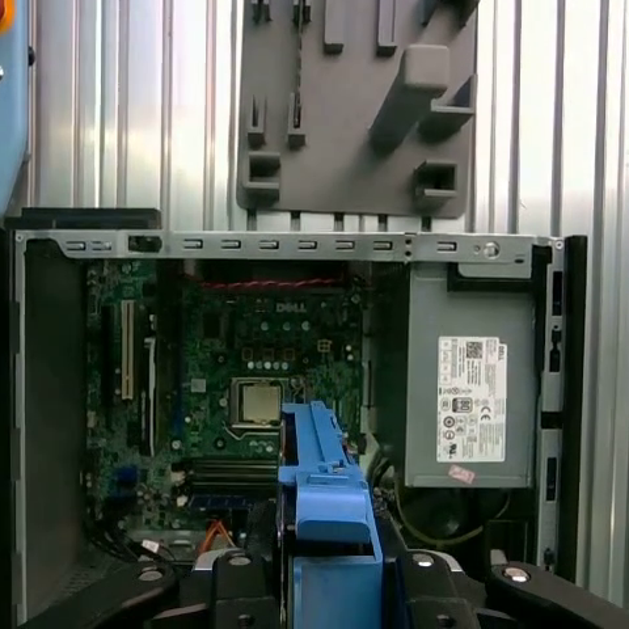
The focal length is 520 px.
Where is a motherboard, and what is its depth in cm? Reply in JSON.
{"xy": [194, 361], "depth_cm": 45.9}
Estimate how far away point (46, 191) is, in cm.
46.6
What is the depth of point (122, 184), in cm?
46.5
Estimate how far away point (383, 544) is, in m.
0.135
